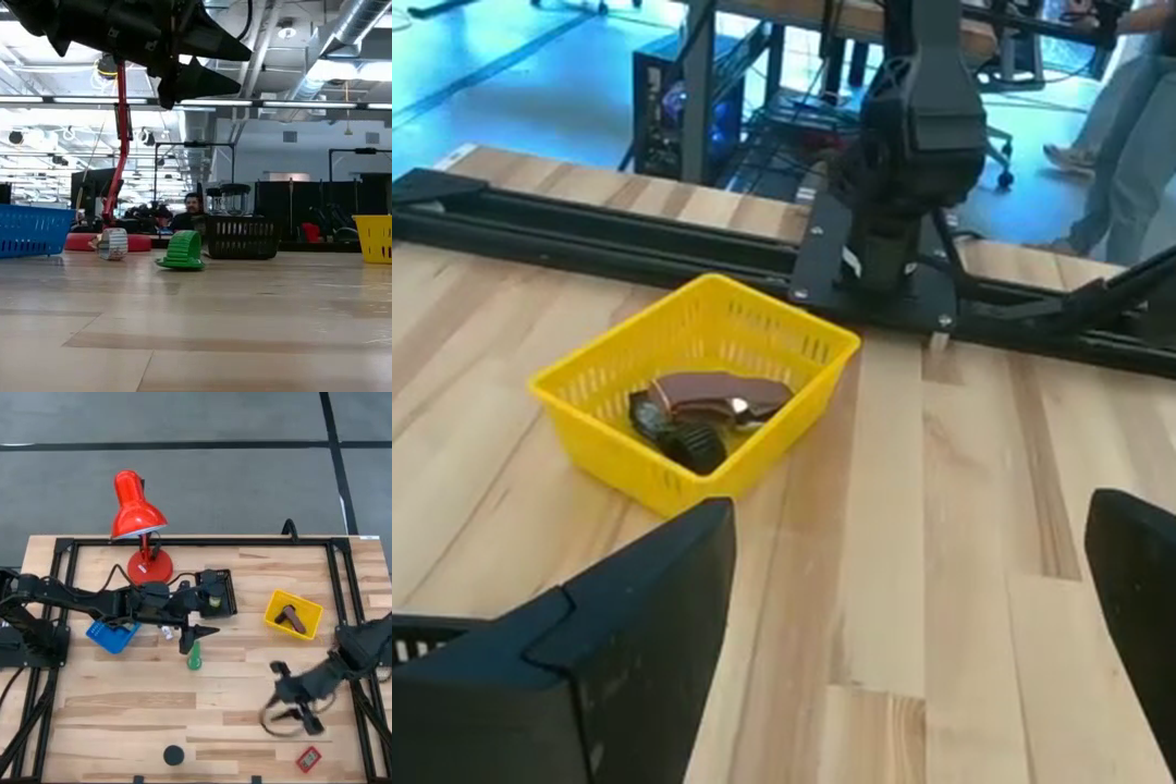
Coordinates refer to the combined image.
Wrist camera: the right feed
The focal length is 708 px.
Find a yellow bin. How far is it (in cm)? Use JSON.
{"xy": [787, 328], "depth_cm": 43.7}
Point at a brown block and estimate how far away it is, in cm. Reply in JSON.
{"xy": [708, 401], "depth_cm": 38.6}
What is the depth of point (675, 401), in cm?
37.0
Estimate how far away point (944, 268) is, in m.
0.556
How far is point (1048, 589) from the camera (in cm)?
37.1
